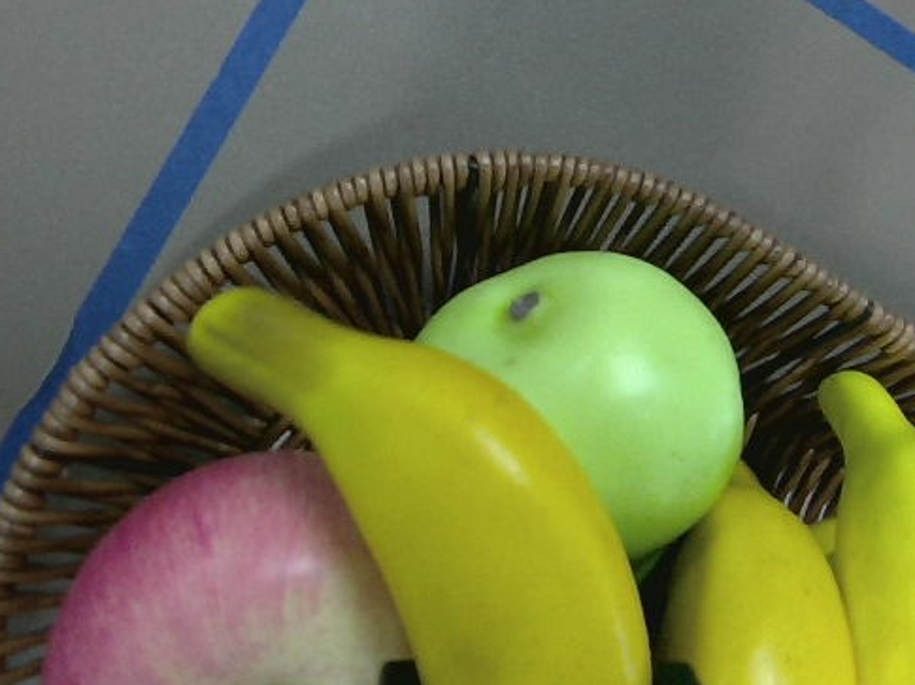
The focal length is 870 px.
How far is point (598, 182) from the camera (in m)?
0.20
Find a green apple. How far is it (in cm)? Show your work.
Pixel: (593, 333)
Endpoints: (508, 269), (724, 487)
Size in the image = sqrt((724 - 508)^2 + (487 - 269)^2) = 307 px
Actual size ≈ 6.4 cm
Depth = focal length * actual size / size in the image = 870 * 6.4 / 307 = 18.1 cm
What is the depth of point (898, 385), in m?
0.22
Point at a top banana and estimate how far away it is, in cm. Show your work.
Pixel: (483, 521)
Endpoints: (367, 538), (538, 417)
Size in the image = sqrt((538 - 367)^2 + (538 - 417)^2) = 209 px
Actual size ≈ 3.3 cm
Depth = focal length * actual size / size in the image = 870 * 3.3 / 209 = 13.7 cm
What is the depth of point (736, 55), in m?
0.25
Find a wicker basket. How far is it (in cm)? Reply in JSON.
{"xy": [374, 248], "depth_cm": 20.7}
